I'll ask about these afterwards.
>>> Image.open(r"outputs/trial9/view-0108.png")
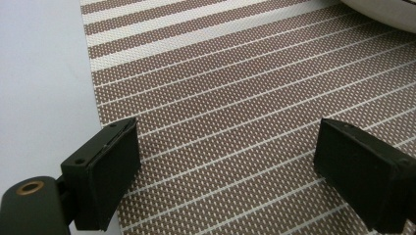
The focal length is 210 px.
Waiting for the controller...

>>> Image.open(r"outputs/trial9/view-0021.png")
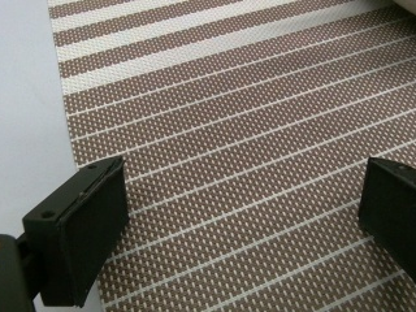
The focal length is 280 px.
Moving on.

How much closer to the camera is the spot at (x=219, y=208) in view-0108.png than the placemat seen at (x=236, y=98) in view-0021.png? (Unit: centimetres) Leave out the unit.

3.4

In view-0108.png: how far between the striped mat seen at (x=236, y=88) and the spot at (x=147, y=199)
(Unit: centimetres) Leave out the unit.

7.3

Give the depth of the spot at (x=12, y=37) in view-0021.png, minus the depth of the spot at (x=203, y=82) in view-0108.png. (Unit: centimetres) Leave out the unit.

2.7

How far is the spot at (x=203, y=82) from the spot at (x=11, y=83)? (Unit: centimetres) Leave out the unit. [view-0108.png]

11.3

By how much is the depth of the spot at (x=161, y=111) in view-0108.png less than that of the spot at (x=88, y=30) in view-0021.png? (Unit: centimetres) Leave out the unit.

3.6

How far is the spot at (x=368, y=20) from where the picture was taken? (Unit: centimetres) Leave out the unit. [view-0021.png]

14.7

